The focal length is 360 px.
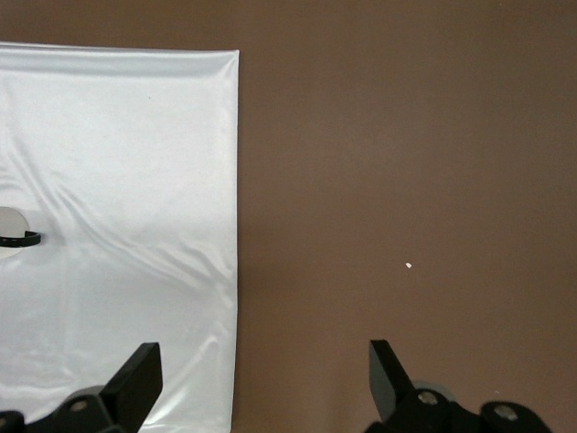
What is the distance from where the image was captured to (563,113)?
58.6 centimetres

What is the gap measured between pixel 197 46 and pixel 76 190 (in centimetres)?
31.9

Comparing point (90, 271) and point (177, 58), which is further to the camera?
point (90, 271)

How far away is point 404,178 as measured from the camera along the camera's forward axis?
1.967 ft

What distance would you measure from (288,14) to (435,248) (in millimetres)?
463

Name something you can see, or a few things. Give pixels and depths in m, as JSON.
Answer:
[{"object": "mug", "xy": [5, 232], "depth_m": 0.545}, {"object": "cloth", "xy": [113, 224], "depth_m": 0.610}]

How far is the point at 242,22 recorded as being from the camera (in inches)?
22.57

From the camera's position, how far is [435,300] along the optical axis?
62.3cm

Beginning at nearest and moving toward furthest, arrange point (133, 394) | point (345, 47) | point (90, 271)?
point (133, 394) < point (345, 47) < point (90, 271)

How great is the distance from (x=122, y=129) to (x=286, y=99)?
0.915 ft

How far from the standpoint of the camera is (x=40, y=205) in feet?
1.988

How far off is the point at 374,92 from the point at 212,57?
272mm

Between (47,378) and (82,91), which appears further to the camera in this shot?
(47,378)

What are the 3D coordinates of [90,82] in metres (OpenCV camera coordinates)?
(-0.329, -0.222, 0.583)

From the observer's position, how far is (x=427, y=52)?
57.7 centimetres

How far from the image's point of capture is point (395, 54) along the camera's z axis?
578 mm

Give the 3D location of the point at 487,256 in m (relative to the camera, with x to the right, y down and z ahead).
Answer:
(0.349, 0.070, 0.614)

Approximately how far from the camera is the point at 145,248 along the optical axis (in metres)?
0.614
